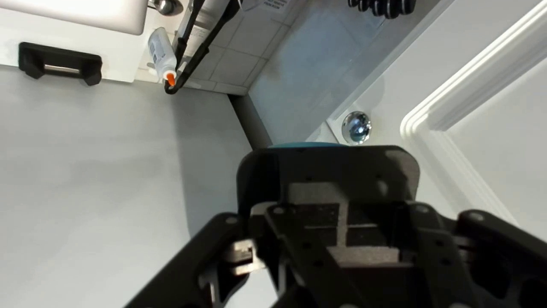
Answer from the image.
1. Please tell me the depth of the spot at (26,253) as seen from the camera.
[1] 28 cm [2] 44 cm [3] 18 cm
2
2. Is the spot at (319,232) nearer to the camera than the spot at (206,257), or the other way round?
[1] the spot at (319,232) [2] the spot at (206,257)
2
3. The spot at (158,42) is how far from the camera?
[1] 35 cm [2] 64 cm
2
4. Between the spot at (26,253) and the spot at (206,257), what's the distance?
[1] 23 cm [2] 49 cm
2
5. Distance between the spot at (158,42) and the spot at (260,63) please
[1] 40 cm [2] 29 cm
2
6. How far away does the spot at (260,63) sit from the point where this was shot?
[1] 85 cm [2] 244 cm [3] 144 cm
1
7. camera to the spot at (274,140) distance pls
[1] 321 cm [2] 210 cm [3] 90 cm [4] 137 cm
3
8. Quick one: depth of the spot at (38,108)?
[1] 57 cm [2] 209 cm [3] 110 cm
1
